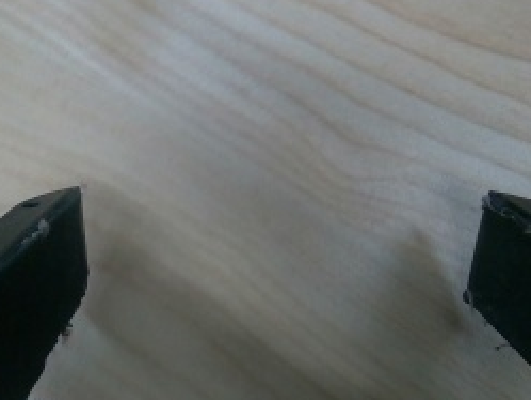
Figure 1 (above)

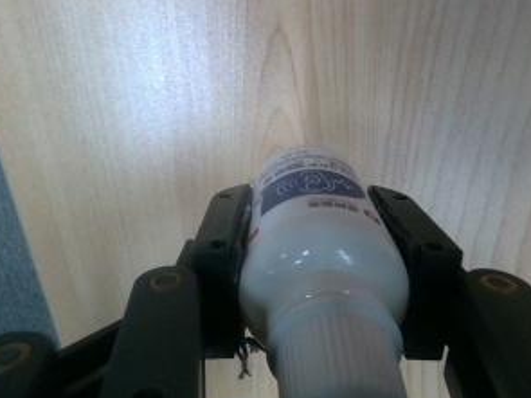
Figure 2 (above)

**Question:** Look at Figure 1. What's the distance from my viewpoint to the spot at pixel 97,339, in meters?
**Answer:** 0.098 meters

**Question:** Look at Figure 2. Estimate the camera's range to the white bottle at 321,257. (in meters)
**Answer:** 0.070 meters

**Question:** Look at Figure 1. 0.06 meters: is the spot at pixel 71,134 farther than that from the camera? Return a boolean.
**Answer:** True

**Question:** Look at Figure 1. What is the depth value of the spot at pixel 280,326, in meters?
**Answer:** 0.103 meters

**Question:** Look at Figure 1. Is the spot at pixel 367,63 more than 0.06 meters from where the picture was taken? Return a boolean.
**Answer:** True

